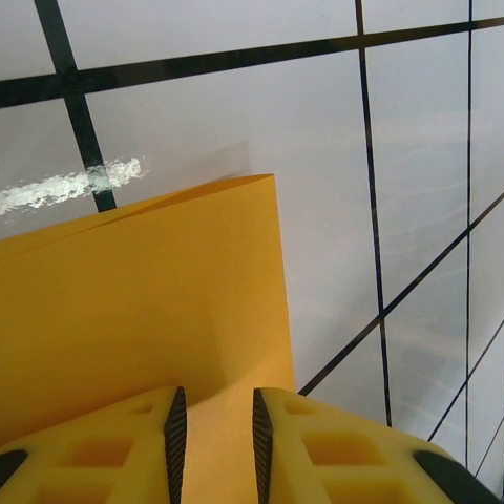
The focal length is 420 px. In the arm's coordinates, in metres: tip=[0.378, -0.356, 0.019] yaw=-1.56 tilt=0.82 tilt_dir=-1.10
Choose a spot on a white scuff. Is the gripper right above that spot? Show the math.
White scuff: pixel (55, 189)
Spot straight below the gripper: (201, 396)
Gap right in the picture ~ -0.031 m
Gap up in the picture ~ 0.047 m
Picture right, in the arm's axes = (cos(yaw), sin(yaw)) = (cos(-1.56), sin(-1.56)) = (0.011, -1.000)
Picture up, in the arm's axes = (-sin(yaw), cos(yaw)) = (1.000, 0.011)
Move = gap right * picture right + gap up * picture up = -0.031 * (0.011, -1.000) + 0.047 * (1.000, 0.011) = (0.047, 0.032) m
Target = tip + move = (0.378, -0.356) + (0.047, 0.032) = (0.425, -0.324) m
Distance to move = sqrt(0.047**2 + 0.032**2) = 0.057 m
Lined up (within 0.02 m)? 0.057 >= 0.02, so no
